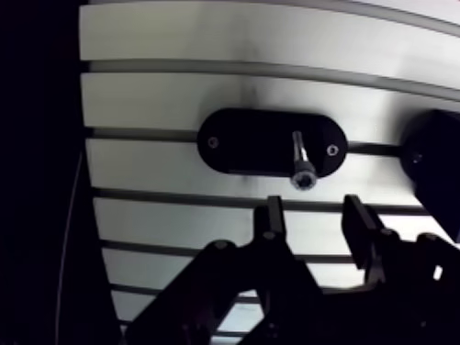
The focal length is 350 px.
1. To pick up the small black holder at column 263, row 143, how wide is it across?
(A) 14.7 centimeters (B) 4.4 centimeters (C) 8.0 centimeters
(B)
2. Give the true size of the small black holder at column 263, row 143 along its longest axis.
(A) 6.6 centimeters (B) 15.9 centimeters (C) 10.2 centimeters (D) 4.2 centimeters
(C)
